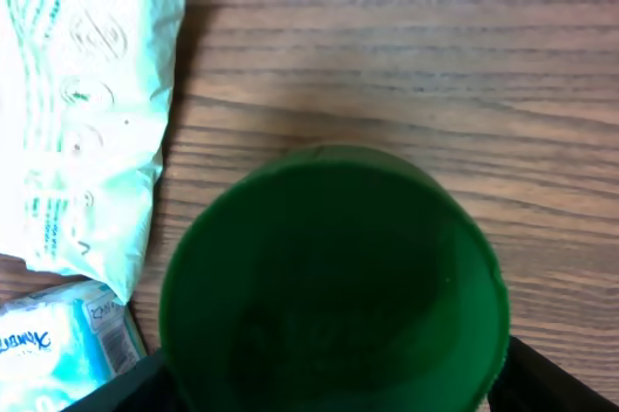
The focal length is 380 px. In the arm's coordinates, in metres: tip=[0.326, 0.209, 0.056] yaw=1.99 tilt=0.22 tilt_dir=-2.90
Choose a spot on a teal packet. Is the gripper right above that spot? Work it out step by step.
Teal packet: at (62, 337)
Spot straight below the gripper: (357, 348)
Offset right in the image ≈ -0.103 m
Offset up in the image ≈ -0.020 m (measured parallel to the ground, though from here the point appears above the landing spot)
Image right, in the arm's axes = (cos(yaw), sin(yaw)) = (cos(1.99), sin(1.99)) = (-0.407, 0.913)
Image up, in the arm's axes = (-sin(yaw), cos(yaw)) = (-0.913, -0.407)
Move = offset right × image right + offset up × image up = -0.103 × (-0.407, 0.913) + (-0.020) × (-0.913, -0.407) = (0.060, -0.086) m
Target = tip + move = (0.326, 0.209) + (0.060, -0.086) = (0.386, 0.123) m
Distance to move = √(0.060² + (-0.086)²) = 0.105 m
Lined up (within 0.02 m)? 0.105 ≥ 0.02, so no
